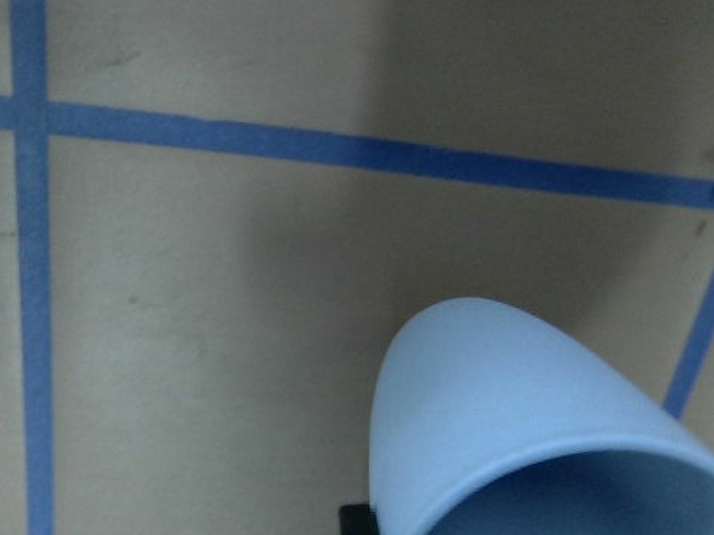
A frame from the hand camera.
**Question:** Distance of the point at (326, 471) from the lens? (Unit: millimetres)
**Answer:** 258 mm

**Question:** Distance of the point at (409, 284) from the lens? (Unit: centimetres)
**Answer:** 23.4 cm

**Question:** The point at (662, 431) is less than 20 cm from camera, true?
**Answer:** yes

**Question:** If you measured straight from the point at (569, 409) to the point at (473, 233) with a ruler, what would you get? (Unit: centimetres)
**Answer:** 9.9 cm

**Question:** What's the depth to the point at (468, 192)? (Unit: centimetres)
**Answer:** 22.4 cm

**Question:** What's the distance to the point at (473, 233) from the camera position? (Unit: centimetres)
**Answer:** 23.0 cm

